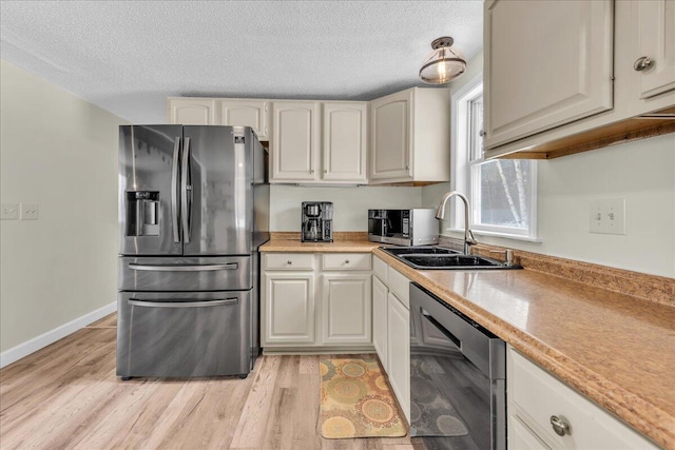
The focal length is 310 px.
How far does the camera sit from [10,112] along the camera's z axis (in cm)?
236

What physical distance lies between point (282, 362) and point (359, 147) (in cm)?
194

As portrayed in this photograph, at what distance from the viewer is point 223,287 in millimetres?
2203

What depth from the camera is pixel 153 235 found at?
85.0 inches

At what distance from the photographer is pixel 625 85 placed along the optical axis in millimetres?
771

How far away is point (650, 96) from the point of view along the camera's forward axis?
2.36 ft

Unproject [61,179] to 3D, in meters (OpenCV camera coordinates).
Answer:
(-2.52, -0.41, 2.84)

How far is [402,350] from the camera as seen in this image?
5.43ft

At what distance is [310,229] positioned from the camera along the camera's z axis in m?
2.91

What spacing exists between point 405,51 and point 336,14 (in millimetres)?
607

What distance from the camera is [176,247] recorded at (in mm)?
2164

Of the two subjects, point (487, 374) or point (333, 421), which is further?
point (333, 421)

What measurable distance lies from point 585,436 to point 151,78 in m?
3.19

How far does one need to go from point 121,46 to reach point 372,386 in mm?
2832

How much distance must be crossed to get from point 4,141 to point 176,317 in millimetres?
1867

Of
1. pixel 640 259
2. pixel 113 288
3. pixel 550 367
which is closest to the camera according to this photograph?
pixel 550 367

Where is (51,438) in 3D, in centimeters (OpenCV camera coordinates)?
(-147, 110, 160)

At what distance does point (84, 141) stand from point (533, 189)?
3.91 meters

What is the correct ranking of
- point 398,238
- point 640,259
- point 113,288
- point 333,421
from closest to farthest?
point 640,259, point 333,421, point 398,238, point 113,288

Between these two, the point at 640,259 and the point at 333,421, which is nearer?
the point at 640,259

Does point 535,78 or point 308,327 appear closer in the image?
point 535,78

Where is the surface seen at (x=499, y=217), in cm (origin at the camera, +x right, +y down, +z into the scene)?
(105, -5, 202)

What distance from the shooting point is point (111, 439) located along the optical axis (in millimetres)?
1598
